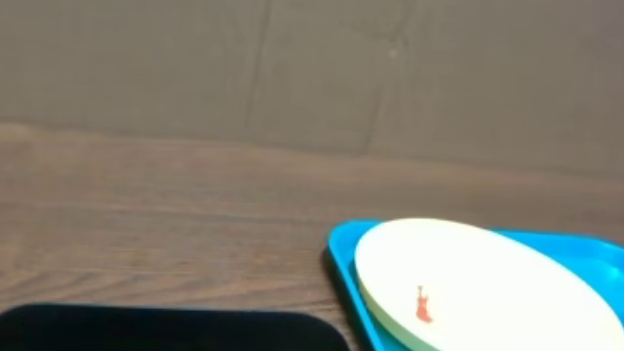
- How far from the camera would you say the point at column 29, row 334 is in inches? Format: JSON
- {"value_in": 10.7}
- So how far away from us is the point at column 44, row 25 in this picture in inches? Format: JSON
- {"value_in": 20.2}
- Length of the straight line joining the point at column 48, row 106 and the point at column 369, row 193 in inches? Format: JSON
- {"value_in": 13.1}
